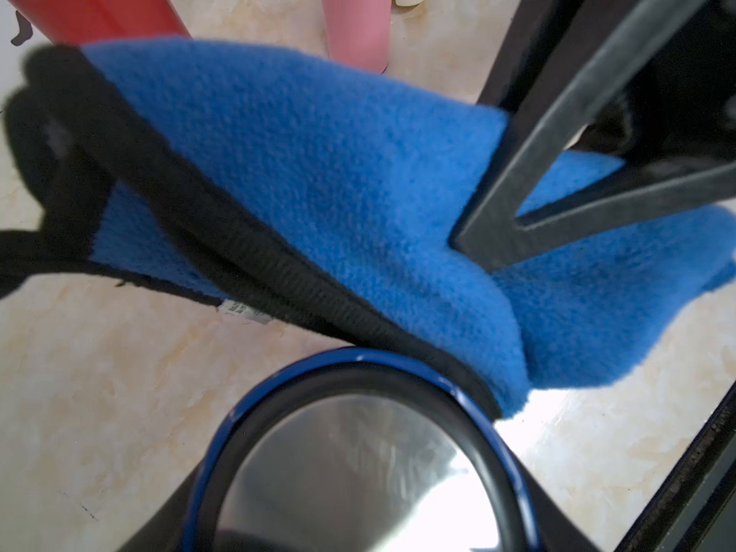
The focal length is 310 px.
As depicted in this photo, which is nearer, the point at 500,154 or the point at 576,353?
the point at 500,154

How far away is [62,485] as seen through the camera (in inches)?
9.89

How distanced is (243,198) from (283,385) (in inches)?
1.52

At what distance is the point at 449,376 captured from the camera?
80 millimetres

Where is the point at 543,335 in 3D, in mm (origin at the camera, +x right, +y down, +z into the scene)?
(49, 15, 89)

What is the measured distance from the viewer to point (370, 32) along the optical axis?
0.28 m

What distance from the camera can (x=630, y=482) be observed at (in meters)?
0.25

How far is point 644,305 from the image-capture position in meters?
0.08

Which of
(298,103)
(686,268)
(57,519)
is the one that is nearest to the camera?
(298,103)

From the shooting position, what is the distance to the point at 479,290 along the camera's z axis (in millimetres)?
72

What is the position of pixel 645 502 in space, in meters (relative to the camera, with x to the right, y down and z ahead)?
(0.206, 0.158, 0.248)

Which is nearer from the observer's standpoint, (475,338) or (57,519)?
(475,338)

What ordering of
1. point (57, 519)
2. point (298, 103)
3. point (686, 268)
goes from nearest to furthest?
point (298, 103) → point (686, 268) → point (57, 519)

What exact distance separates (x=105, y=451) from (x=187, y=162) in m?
0.32

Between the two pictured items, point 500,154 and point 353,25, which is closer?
point 500,154

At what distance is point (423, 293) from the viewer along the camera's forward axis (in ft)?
0.22

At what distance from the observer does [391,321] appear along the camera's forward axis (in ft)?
0.25

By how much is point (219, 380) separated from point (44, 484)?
0.537 feet

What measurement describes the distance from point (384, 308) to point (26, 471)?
37.7 centimetres

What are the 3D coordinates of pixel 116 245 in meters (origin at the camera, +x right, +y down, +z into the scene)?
(-0.056, -0.006, 0.065)

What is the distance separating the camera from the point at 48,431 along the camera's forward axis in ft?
0.85

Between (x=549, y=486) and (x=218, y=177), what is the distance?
0.30 metres

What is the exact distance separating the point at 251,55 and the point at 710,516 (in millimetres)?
388
